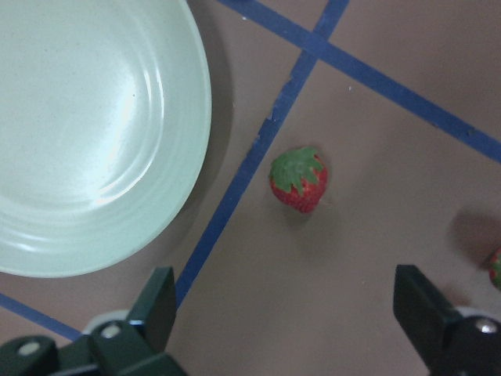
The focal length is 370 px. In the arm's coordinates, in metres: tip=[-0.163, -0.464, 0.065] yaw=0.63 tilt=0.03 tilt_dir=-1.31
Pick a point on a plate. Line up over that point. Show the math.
Plate: at (105, 93)
Going straight down, the gripper lands at: (279, 225)
Offset right in the image: about -0.096 m
Offset up in the image: about 0.079 m
Image right, in the arm's axes = (cos(yaw), sin(yaw)) = (cos(0.63), sin(0.63)) = (0.808, 0.589)
Image up, in the arm's axes = (-sin(yaw), cos(yaw)) = (-0.589, 0.808)
Move = offset right * image right + offset up * image up = -0.096 * (0.808, 0.589) + 0.079 * (-0.589, 0.808) = (-0.124, 0.007) m
Goal = tip + move = (-0.163, -0.464) + (-0.124, 0.007) = (-0.287, -0.457) m
Distance to move = sqrt((-0.124)^2 + 0.007^2) = 0.124 m
Lined up before the move (within 0.02 m)? 0.124 >= 0.02, so no
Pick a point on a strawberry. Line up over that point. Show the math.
Strawberry: at (298, 174)
Going straight down, the gripper lands at: (279, 225)
Offset right in the image: about 0.009 m
Offset up in the image: about 0.037 m
Image right, in the arm's axes = (cos(yaw), sin(yaw)) = (cos(0.63), sin(0.63)) = (0.808, 0.589)
Image up, in the arm's axes = (-sin(yaw), cos(yaw)) = (-0.589, 0.808)
Move = offset right * image right + offset up * image up = 0.009 * (0.808, 0.589) + 0.037 * (-0.589, 0.808) = (-0.015, 0.035) m
Goal = tip + move = (-0.163, -0.464) + (-0.015, 0.035) = (-0.178, -0.429) m
Distance to move = sqrt((-0.015)^2 + 0.035^2) = 0.038 m
Lined up before the move (within 0.02 m)? 0.038 >= 0.02, so no
